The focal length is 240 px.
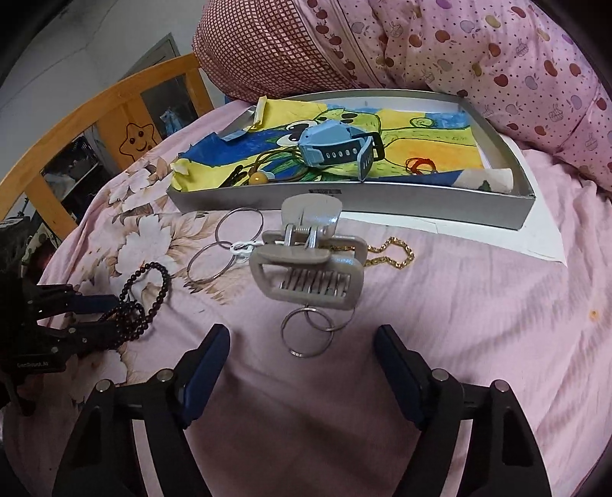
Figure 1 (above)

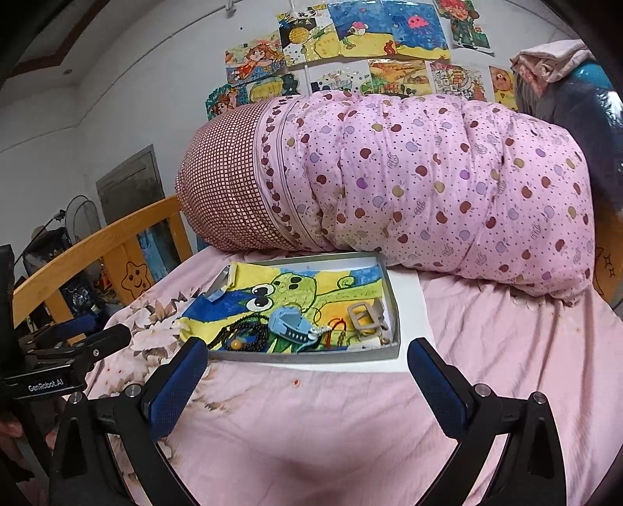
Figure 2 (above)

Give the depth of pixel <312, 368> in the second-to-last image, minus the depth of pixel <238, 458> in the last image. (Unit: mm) -86 millimeters.
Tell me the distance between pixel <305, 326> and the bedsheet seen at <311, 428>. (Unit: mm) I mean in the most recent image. 157 millimeters.
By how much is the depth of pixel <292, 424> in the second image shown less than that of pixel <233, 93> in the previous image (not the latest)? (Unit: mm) 214 millimeters.
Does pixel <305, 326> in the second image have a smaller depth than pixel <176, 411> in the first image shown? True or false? False.
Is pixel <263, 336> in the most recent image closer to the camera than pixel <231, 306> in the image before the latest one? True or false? False.
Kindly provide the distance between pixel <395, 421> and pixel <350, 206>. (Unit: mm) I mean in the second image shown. 344 millimeters.
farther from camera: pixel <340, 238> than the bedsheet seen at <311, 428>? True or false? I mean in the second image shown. True.
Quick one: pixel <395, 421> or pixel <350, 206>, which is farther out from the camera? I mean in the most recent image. Pixel <350, 206>.
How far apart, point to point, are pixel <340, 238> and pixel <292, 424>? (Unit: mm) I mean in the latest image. 350 millimeters.
